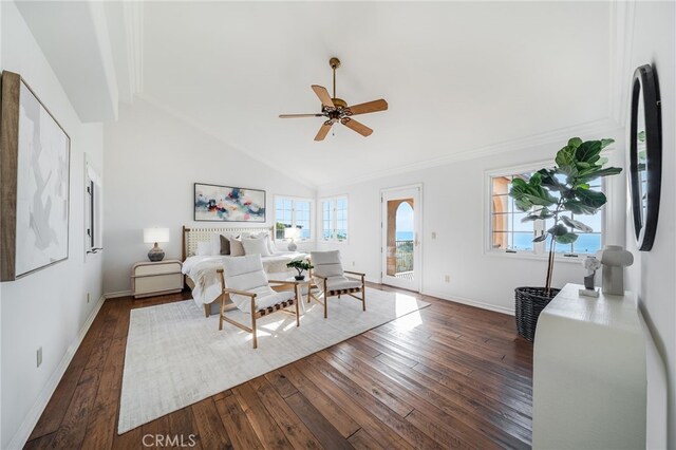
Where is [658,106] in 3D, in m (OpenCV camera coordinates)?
(1.24, -0.46, 1.00)

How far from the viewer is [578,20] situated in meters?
2.05

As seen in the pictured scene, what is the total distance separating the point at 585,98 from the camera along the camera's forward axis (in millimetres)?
2736

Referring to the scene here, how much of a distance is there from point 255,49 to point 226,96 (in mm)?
1290

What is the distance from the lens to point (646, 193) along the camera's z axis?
1.05 meters

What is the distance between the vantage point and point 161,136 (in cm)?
491

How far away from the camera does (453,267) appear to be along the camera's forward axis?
4.27 metres

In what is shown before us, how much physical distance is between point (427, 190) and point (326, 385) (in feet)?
11.9

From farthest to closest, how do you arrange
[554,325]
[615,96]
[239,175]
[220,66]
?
1. [239,175]
2. [220,66]
3. [615,96]
4. [554,325]

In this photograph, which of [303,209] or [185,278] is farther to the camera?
[303,209]

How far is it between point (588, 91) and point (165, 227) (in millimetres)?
6416

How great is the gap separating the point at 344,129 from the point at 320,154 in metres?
1.14

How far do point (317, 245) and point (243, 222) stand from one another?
6.98 feet

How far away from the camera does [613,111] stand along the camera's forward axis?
275 cm

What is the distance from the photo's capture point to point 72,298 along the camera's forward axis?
254cm

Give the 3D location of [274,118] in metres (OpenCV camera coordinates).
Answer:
(-1.10, -1.83, 4.44)

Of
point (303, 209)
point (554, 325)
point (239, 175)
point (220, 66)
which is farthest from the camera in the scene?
point (303, 209)

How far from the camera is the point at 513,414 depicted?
1.73 m

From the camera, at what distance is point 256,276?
11.2 ft

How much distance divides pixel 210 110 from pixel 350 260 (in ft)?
13.8

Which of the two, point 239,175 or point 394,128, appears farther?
point 239,175

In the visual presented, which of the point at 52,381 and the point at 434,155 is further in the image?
the point at 434,155

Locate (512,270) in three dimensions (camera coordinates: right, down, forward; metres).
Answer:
(2.46, 0.65, 3.63)
